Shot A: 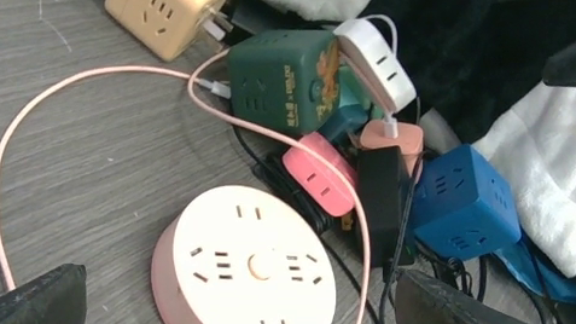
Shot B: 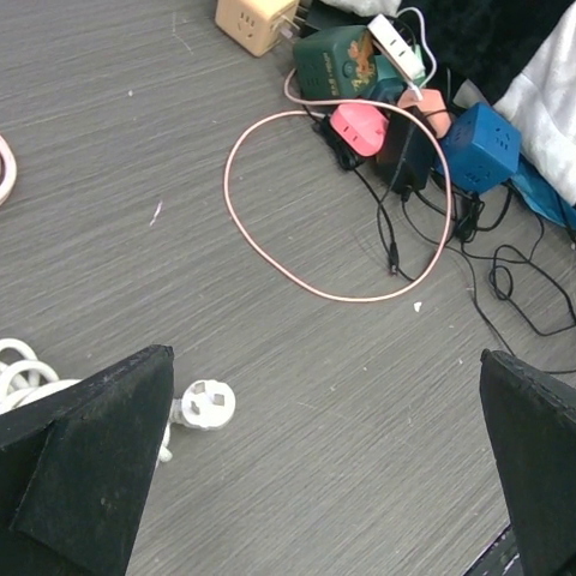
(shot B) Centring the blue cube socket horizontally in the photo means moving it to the left.
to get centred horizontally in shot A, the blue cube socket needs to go left.
